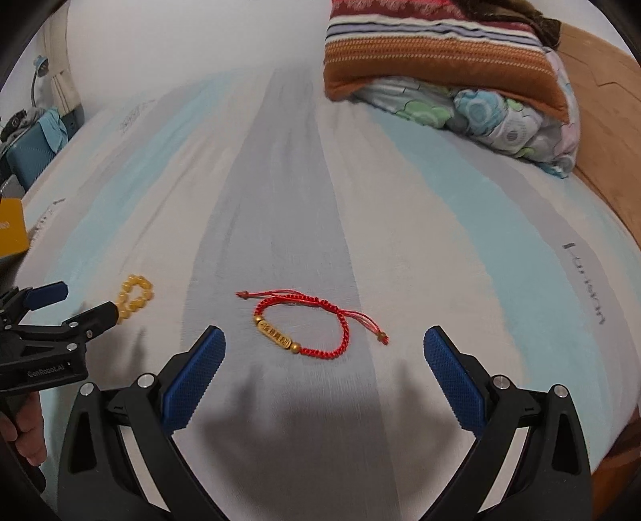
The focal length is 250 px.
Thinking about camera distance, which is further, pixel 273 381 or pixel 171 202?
pixel 171 202

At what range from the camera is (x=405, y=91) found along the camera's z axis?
0.490 m

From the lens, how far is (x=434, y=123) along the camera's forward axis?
515 mm

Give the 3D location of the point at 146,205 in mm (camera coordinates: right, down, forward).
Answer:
(-257, -79, 276)

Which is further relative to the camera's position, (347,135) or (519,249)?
(347,135)

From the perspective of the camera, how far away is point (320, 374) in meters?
0.160

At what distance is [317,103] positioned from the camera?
557 mm

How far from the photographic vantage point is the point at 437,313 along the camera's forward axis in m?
0.193

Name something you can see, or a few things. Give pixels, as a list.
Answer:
- red braided cord bracelet (311,326)

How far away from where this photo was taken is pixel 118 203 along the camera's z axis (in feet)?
0.927

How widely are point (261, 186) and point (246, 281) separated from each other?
5.84 inches

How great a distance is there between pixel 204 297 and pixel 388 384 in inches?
6.42

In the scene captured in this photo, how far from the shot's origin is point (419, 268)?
221mm

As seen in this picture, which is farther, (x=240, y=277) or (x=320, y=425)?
(x=240, y=277)

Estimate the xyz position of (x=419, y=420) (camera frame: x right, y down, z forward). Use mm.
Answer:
(65, 112, 139)

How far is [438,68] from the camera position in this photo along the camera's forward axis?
1.284ft

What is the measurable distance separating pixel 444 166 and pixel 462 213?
0.140 metres

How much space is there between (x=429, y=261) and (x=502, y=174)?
340mm
